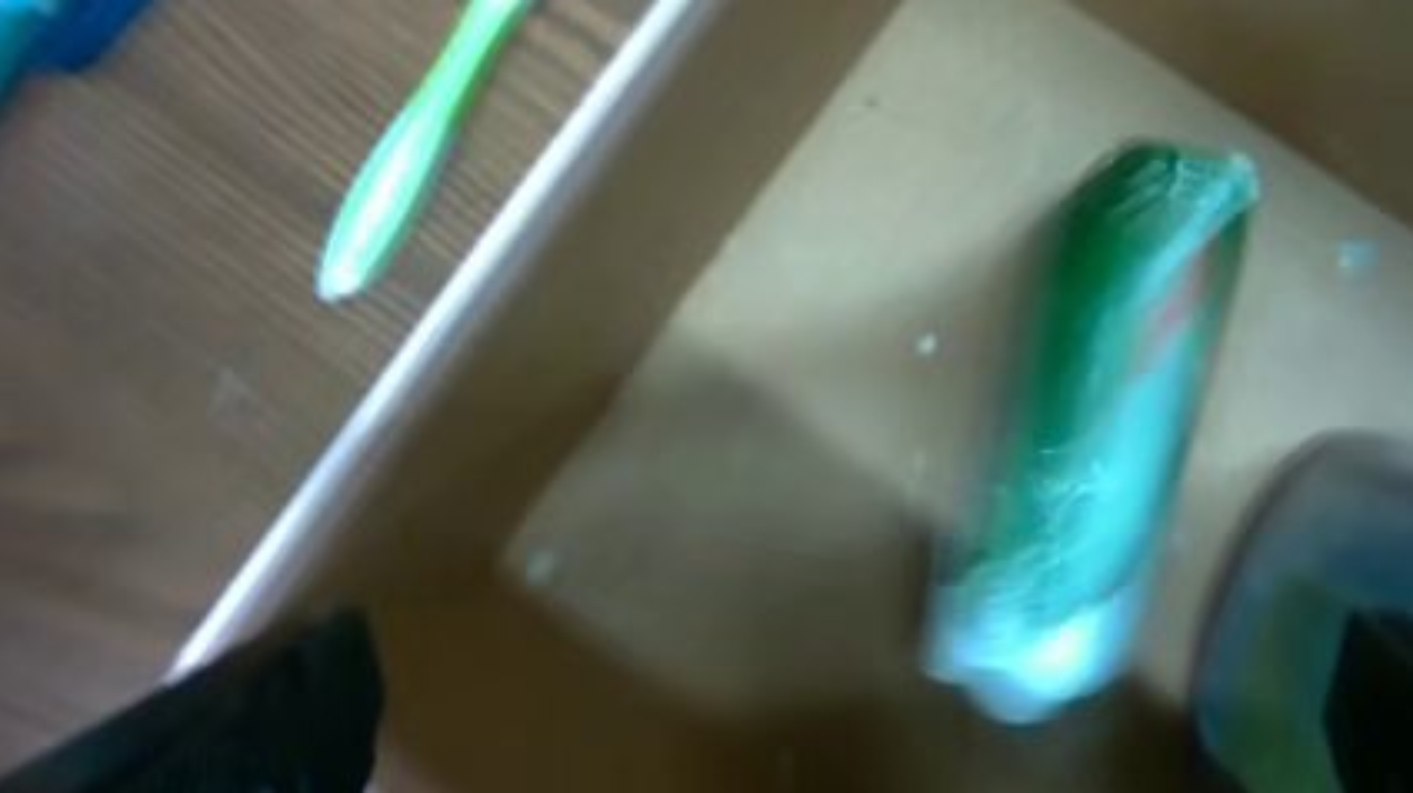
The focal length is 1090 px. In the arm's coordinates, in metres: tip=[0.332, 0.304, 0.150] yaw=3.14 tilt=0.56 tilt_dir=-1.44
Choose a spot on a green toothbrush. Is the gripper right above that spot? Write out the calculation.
Green toothbrush: pixel (384, 211)
Where the gripper would land: (893, 512)
Offset right in the image ≈ -0.120 m
Offset up in the image ≈ 0.069 m
Image right, in the arm's axes = (cos(yaw), sin(yaw)) = (cos(3.14), sin(3.14)) = (-1.000, 0.002)
Image up, in the arm's axes = (-sin(yaw), cos(yaw)) = (-0.002, -1.000)
Move = offset right * image right + offset up * image up = -0.120 * (-1.000, 0.002) + 0.069 * (-0.002, -1.000) = (0.120, -0.069) m
Goal = tip + move = (0.332, 0.304) + (0.120, -0.069) = (0.452, 0.235) m
Distance to move = sqrt(0.120^2 + (-0.069)^2) = 0.138 m
Lined up (within 0.02 m)? 0.138 >= 0.02, so no
